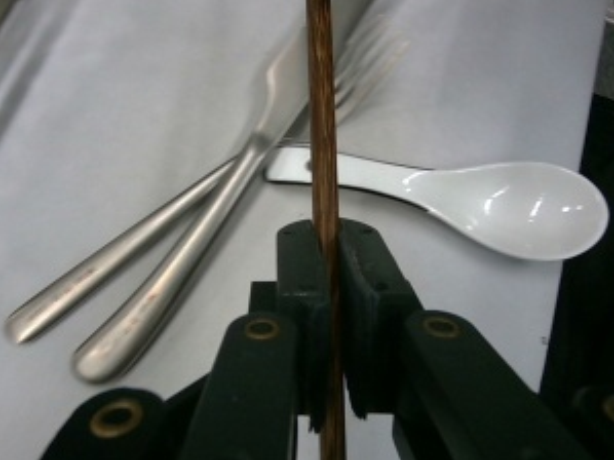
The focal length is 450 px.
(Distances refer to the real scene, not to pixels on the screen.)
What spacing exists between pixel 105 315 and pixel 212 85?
0.351 feet

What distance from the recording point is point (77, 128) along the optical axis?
18.3 cm

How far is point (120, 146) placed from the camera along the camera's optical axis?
0.183m

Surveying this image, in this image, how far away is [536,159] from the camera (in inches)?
8.18

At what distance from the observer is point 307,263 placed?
89 millimetres

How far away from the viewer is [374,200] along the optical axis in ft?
0.630

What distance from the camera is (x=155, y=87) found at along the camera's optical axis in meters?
0.192

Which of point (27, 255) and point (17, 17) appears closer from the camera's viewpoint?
point (27, 255)

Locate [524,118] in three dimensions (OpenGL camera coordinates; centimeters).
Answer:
(10.2, 5.3, -21.2)

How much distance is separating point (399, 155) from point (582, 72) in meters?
0.107

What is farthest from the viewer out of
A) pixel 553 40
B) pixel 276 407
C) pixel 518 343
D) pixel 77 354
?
pixel 553 40

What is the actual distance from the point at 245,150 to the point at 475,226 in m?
0.098

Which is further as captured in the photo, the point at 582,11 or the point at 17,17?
the point at 582,11

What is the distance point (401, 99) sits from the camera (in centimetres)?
20.6

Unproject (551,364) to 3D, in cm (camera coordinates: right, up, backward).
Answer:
(12.0, -6.6, -22.5)

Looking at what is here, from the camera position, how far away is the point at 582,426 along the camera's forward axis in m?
0.057

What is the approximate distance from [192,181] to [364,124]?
8.0cm

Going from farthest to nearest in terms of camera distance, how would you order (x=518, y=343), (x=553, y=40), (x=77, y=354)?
(x=553, y=40)
(x=518, y=343)
(x=77, y=354)

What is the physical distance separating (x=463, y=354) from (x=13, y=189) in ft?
0.591

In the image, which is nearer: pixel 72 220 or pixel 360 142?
pixel 72 220

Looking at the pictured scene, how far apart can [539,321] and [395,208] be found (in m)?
0.075

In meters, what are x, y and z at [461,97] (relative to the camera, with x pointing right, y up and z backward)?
(0.072, 0.062, -0.210)

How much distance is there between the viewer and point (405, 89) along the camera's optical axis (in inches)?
8.18
